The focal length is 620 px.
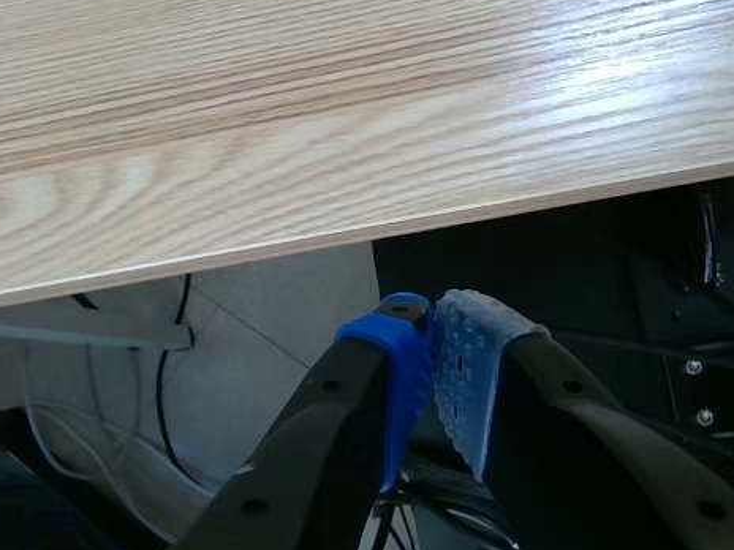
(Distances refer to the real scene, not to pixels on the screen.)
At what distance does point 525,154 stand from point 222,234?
0.090m

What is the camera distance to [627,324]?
37.7 centimetres

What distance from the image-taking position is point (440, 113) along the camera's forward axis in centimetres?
18.0

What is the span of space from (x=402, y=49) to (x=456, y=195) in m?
0.047

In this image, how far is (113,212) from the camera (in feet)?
0.617

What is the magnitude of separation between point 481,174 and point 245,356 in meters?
0.802

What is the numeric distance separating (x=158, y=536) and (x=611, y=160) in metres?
0.901

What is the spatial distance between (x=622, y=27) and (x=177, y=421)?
888mm

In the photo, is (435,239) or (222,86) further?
(435,239)

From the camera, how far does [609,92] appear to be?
17.4cm

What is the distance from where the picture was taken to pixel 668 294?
0.372 m

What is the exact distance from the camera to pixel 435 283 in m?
0.397

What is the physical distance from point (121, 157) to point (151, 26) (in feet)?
0.140

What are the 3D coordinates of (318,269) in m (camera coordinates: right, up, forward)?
(-0.072, 0.008, 0.936)

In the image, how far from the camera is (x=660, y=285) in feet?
1.225

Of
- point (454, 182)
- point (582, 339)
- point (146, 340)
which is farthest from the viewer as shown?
point (146, 340)

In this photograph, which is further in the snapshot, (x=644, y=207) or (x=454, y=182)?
(x=644, y=207)

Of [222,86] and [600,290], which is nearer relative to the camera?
[222,86]

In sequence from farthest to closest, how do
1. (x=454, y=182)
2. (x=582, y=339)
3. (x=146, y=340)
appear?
1. (x=146, y=340)
2. (x=582, y=339)
3. (x=454, y=182)

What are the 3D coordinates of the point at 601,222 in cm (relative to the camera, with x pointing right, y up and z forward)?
(14.7, 3.3, 38.5)

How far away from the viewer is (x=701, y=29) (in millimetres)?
174

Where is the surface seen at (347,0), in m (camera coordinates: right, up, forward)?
(-0.006, 0.082, 0.188)

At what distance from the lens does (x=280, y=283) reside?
941 mm
